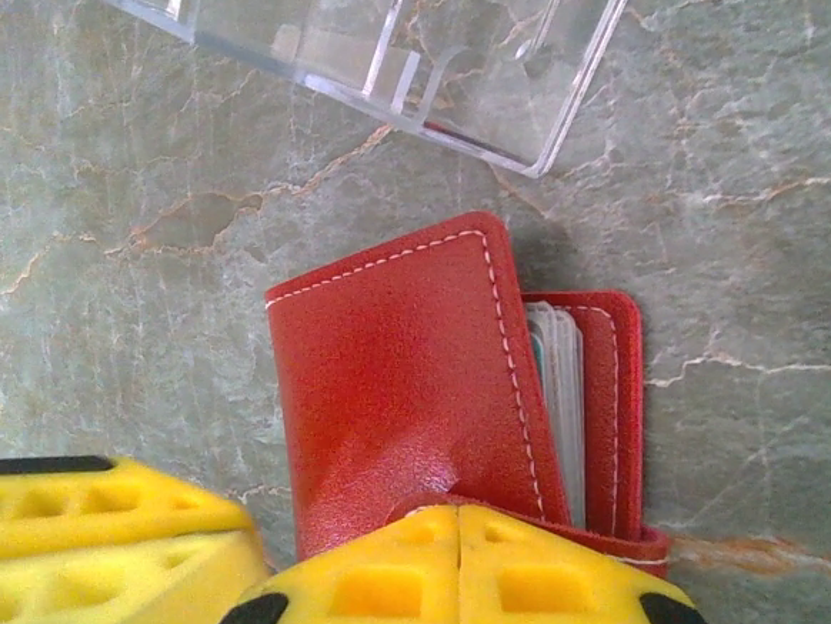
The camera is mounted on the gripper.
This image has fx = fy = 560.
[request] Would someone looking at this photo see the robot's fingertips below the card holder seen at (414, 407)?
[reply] yes
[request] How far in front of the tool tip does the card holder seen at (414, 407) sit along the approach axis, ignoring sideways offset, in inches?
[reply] 0.5
